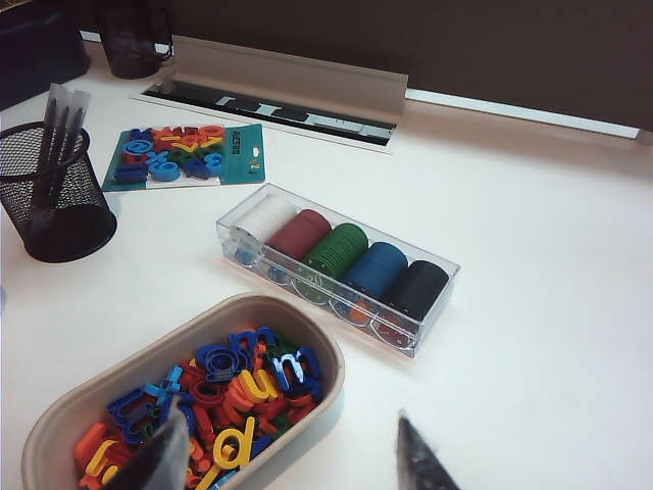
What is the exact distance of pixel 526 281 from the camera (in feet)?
1.410

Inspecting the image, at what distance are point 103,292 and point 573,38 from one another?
0.588 meters

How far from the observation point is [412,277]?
377mm

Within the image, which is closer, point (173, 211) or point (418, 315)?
point (418, 315)

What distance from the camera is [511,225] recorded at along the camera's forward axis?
0.488 meters

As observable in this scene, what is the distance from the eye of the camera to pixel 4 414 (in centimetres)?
32.3

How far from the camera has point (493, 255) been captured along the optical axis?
45.3cm

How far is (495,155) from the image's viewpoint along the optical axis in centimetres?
58.7

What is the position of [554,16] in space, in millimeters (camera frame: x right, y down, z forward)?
(262, -268, 550)

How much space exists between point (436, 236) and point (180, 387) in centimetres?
28.4

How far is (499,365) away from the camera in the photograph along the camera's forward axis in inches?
14.28

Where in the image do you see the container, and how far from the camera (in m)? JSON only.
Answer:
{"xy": [50, 195], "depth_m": 0.387}

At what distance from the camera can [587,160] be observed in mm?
582

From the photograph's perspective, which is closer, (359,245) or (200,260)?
(359,245)

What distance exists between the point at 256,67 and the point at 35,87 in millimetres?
315

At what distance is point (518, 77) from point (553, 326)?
0.364 metres

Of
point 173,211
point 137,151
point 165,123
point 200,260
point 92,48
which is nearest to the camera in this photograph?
point 200,260

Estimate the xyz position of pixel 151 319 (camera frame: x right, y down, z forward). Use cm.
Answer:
(-15.1, 6.3, 38.7)
